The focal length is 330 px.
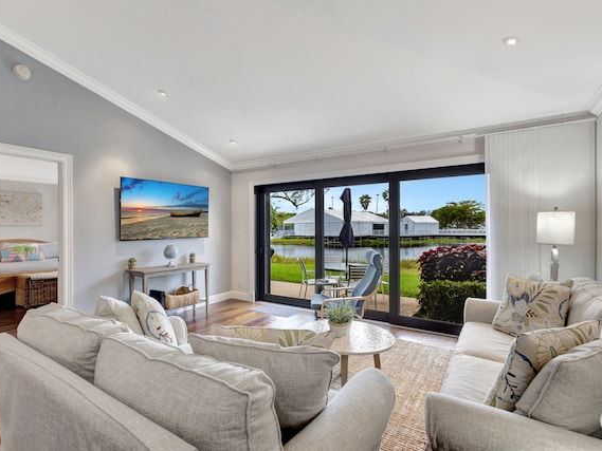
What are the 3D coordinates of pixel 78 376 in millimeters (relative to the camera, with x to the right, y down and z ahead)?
(-721, 490, 1053)

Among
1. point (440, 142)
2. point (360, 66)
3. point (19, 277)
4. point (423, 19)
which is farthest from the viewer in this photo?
point (19, 277)

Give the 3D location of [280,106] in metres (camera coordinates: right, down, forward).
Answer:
(-0.23, -1.32, 3.68)

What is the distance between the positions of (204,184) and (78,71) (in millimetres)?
2107

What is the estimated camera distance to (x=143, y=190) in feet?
13.7

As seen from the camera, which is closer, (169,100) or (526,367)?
(526,367)

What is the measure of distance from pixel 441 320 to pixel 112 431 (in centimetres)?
387

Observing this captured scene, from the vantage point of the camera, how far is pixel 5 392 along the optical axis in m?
1.21

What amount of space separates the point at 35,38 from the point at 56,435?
374 cm

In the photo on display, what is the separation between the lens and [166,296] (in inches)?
165

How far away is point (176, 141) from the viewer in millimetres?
4697

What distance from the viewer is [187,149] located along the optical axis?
4866mm

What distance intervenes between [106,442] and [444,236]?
3.88 meters

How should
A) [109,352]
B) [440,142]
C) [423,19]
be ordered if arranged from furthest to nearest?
[440,142]
[423,19]
[109,352]

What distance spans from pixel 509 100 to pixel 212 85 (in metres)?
2.86

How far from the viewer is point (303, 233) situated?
5.16 meters

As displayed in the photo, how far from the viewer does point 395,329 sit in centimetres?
409

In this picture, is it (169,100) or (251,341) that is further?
(169,100)

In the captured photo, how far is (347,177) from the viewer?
4633 millimetres

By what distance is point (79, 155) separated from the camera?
3.62m

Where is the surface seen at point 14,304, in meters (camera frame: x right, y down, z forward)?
(-4.54, 1.25, 5.10)

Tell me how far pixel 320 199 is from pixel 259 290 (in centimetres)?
187

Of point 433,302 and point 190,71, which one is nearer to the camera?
point 190,71
